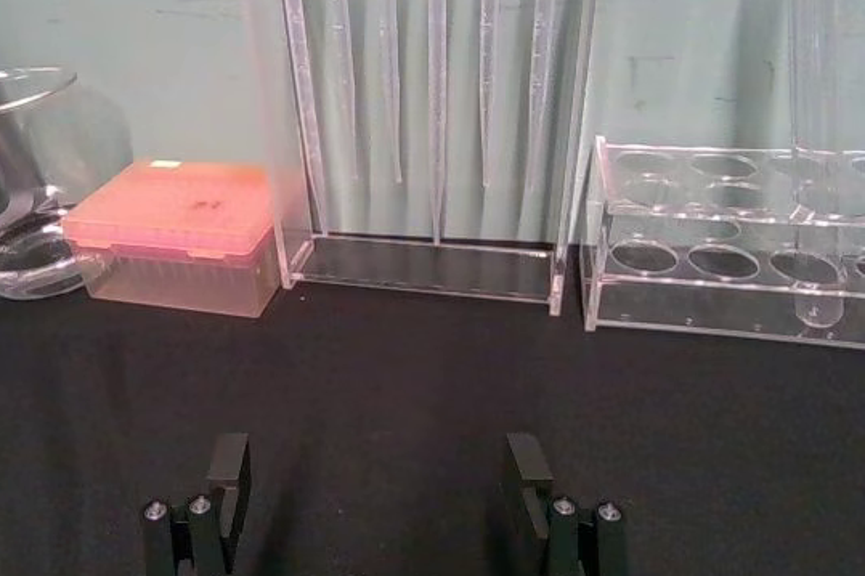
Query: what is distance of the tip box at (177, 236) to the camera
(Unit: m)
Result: 0.334 m.
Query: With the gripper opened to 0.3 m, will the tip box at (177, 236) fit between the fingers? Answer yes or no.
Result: Yes.
